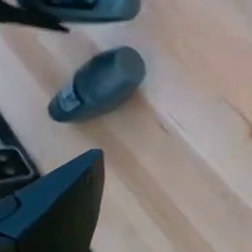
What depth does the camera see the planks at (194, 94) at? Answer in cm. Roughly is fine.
28cm or so.

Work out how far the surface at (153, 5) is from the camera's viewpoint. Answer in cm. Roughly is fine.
Looks like 30cm.

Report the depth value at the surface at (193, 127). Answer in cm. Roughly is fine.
Its depth is about 28cm.

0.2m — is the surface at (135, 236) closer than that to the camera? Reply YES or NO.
NO

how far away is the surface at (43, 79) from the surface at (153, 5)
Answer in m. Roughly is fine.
Estimated: 0.15m.

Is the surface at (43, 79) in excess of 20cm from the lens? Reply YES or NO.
YES

